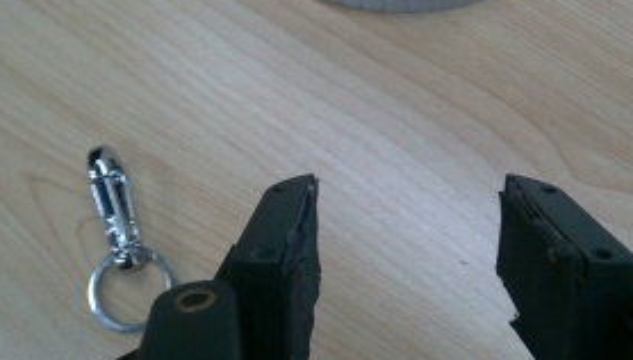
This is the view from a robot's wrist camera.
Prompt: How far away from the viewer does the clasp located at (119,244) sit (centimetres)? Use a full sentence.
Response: The distance from the camera to the clasp located at (119,244) is 17.9 centimetres.

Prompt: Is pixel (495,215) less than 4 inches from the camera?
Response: Nope

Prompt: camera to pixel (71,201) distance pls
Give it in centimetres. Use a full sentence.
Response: From where the picture was taken, pixel (71,201) is about 19.9 centimetres away.

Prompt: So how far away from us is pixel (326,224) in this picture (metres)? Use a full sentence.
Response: The distance between the lens and pixel (326,224) is 0.186 metres.

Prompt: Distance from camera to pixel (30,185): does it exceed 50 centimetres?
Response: Nope

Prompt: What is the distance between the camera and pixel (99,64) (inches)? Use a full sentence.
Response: The estimated depth of pixel (99,64) from the camera is 8.6 inches.

